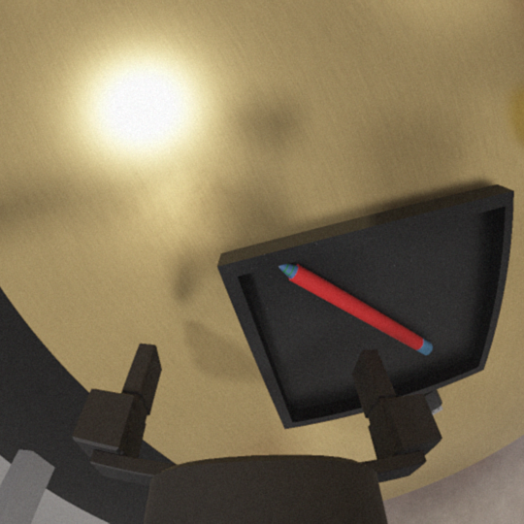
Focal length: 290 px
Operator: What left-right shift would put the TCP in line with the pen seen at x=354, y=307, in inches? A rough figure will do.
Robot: right 2
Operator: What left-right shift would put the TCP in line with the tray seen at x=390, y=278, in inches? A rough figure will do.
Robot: right 3
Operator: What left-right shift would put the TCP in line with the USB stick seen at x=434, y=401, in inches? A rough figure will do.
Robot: right 5
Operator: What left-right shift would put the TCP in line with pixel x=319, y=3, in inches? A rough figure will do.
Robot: right 1
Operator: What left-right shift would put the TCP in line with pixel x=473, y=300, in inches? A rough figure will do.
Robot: right 5
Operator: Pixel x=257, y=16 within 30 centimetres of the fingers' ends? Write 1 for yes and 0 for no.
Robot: 1
